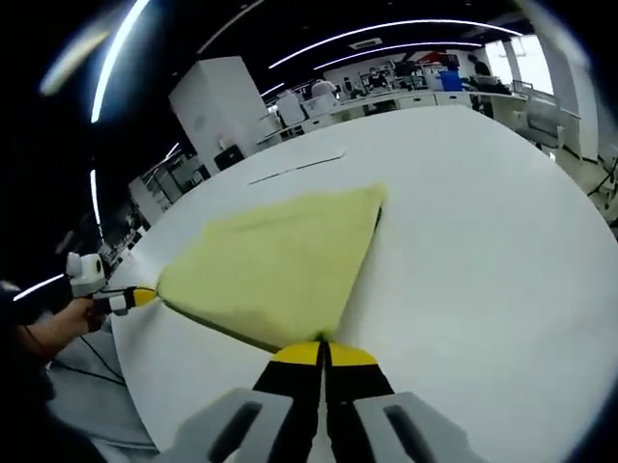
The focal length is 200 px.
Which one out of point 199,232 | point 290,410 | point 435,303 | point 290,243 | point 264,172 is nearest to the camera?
point 290,410

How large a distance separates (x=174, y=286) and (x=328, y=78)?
599.1cm

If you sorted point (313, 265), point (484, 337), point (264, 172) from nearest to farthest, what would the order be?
point (484, 337) → point (313, 265) → point (264, 172)

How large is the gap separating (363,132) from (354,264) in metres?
0.502

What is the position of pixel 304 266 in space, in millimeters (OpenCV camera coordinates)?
(-13, 17, 179)

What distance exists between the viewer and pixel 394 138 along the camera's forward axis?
1.288ft

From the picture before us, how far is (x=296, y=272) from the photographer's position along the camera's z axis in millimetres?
178

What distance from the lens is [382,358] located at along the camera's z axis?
11.0 cm

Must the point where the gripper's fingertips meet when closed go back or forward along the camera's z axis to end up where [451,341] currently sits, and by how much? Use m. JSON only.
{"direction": "back", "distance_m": 0.032}

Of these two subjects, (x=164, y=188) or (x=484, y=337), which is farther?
(x=164, y=188)

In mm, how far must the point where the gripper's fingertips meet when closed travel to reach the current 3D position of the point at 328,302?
24

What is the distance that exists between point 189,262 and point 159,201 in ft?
20.399

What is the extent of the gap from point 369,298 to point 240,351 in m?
0.112

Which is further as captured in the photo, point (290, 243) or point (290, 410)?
point (290, 243)

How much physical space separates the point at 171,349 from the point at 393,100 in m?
2.442

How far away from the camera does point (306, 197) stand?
0.304 meters

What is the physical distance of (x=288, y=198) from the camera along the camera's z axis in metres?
0.343

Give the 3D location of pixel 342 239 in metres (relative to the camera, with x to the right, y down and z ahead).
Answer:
(0.021, -0.007, 0.188)

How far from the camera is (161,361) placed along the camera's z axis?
165 millimetres

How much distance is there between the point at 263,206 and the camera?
358 mm

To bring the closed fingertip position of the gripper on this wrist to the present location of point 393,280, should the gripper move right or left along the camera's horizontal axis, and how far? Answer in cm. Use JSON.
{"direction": "right", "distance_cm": 4.6}

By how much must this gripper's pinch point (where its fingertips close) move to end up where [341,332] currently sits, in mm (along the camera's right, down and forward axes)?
(4, 5, 8)

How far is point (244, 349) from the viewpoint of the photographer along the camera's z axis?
14.4 centimetres

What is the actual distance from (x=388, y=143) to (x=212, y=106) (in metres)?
3.137

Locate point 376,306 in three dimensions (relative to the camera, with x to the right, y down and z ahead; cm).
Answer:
(4.1, 4.3, 14.0)

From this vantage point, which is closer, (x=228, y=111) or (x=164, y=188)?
(x=228, y=111)

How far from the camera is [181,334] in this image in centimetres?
18.6
